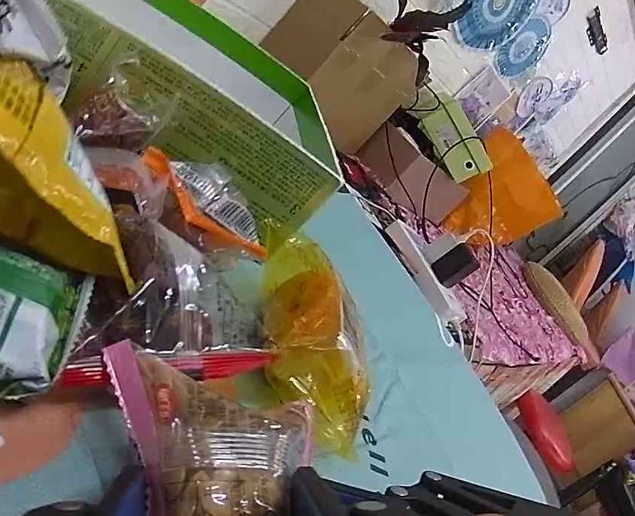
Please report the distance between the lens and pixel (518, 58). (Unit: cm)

About 142.2 cm.

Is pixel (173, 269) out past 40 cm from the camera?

No.

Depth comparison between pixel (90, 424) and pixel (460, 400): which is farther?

Pixel (460, 400).

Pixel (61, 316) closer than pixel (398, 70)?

Yes.

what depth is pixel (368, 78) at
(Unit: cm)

About 96.4 cm.

